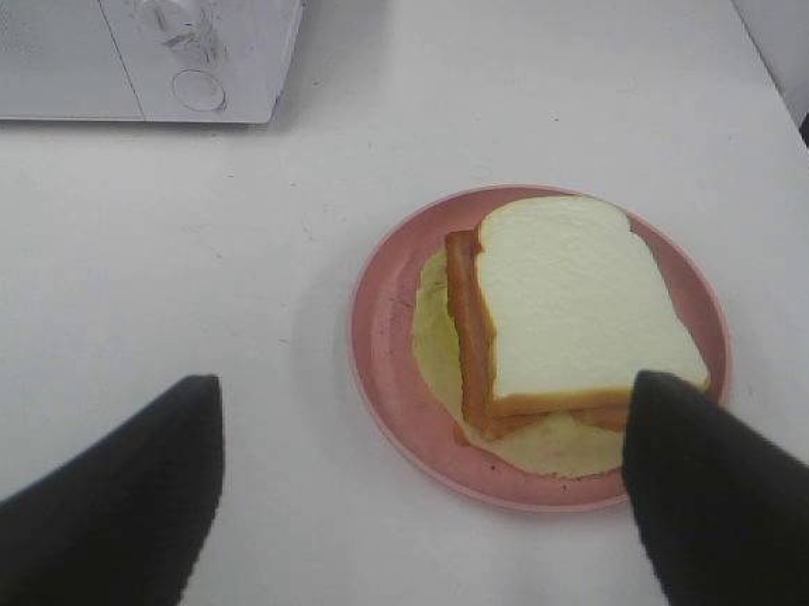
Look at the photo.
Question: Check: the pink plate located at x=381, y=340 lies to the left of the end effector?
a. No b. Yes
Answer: b

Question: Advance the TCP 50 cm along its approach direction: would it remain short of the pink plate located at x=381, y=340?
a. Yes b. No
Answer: b

